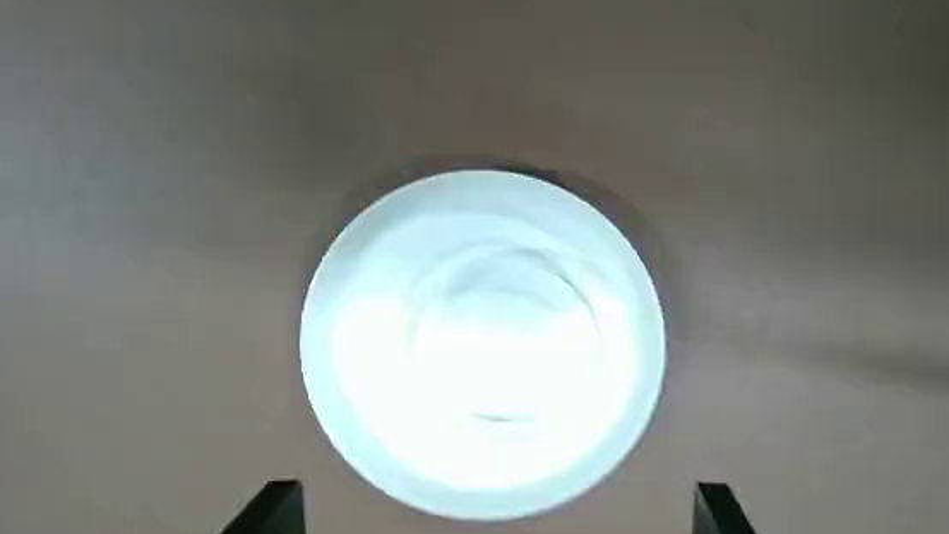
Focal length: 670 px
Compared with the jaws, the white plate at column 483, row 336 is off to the left.
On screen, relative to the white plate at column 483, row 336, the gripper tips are lower.
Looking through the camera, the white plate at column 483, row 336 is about 35.2 cm away.
